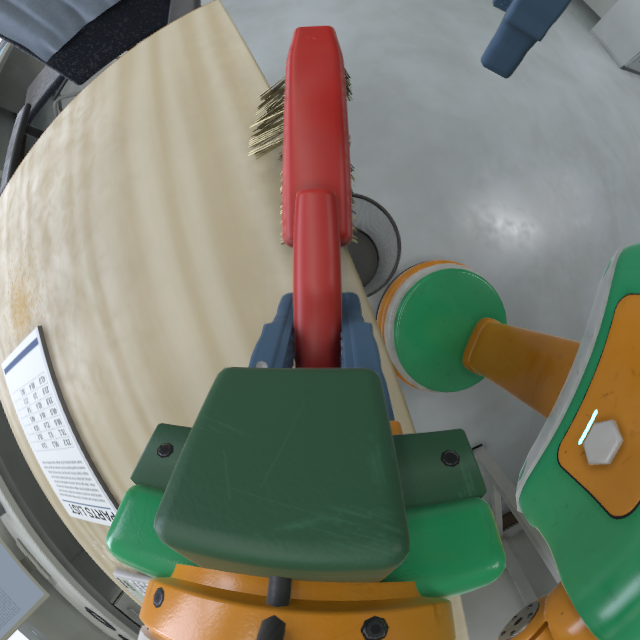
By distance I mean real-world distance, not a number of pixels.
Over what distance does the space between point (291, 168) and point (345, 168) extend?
27 mm

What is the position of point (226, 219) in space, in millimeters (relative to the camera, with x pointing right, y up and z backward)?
(-71, 77, -196)

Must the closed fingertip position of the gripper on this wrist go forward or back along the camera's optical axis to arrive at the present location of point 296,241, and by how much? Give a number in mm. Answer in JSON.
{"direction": "back", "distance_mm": 43}

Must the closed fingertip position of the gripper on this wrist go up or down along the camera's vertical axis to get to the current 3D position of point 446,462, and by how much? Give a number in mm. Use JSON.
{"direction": "down", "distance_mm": 41}

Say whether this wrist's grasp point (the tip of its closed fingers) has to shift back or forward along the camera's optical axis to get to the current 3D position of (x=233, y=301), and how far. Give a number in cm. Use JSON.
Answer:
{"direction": "forward", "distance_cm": 3.3}

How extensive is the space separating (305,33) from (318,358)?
203mm

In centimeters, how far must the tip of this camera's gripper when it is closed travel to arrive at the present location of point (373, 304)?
76.5

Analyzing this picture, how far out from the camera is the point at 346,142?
0.12 meters

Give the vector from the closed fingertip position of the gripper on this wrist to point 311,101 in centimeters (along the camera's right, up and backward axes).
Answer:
(-0.5, 11.0, 4.9)

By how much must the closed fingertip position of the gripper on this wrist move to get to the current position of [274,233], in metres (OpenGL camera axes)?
(-0.033, 0.053, -0.025)

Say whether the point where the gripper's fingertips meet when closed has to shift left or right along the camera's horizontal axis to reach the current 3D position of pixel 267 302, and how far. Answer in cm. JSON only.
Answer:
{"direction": "left", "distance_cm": 3.8}

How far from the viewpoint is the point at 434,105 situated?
807 millimetres

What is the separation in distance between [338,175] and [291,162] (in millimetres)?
25

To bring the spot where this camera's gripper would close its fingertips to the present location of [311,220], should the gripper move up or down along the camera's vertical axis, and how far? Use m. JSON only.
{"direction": "up", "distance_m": 0.037}

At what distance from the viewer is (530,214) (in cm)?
81.5

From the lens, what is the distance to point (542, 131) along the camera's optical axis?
0.76 metres

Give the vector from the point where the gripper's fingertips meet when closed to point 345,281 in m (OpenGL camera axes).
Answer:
(0.017, 0.018, -0.024)

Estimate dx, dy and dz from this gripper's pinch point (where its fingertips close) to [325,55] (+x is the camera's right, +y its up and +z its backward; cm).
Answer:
(0.3, 15.0, 5.4)

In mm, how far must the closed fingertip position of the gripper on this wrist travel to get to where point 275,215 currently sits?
78

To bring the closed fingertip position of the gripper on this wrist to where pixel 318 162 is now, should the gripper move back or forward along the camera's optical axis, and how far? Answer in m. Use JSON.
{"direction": "back", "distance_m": 0.044}
